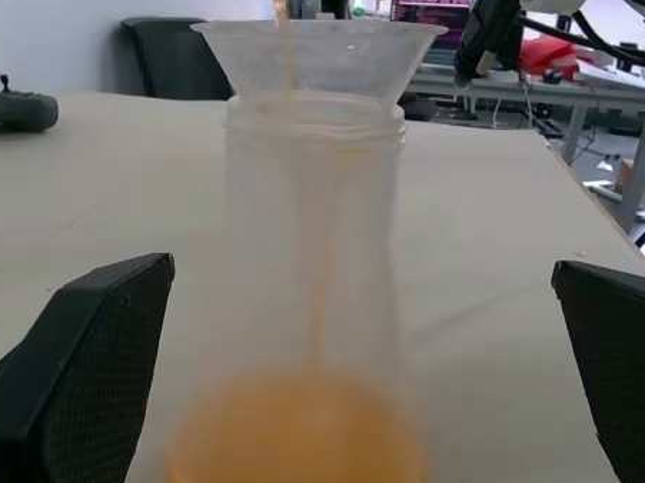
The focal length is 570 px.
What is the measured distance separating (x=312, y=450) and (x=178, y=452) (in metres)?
0.048

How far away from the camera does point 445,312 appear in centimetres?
30.1

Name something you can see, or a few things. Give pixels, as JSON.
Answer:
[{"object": "clear funnel", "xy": [318, 57]}]

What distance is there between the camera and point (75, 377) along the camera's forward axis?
62 millimetres

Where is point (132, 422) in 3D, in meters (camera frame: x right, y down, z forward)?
(-0.027, 0.025, 0.079)

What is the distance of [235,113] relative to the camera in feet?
0.409

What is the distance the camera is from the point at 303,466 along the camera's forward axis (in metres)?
0.197

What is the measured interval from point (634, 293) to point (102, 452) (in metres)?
0.073

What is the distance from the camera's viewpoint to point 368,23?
120 mm

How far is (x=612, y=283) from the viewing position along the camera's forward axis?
0.274 feet

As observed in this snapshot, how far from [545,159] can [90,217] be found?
468mm

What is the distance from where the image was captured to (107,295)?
0.241 ft

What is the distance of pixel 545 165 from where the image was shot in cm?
59.9

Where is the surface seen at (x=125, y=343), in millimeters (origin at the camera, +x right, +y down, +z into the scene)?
(-27, 14, 76)
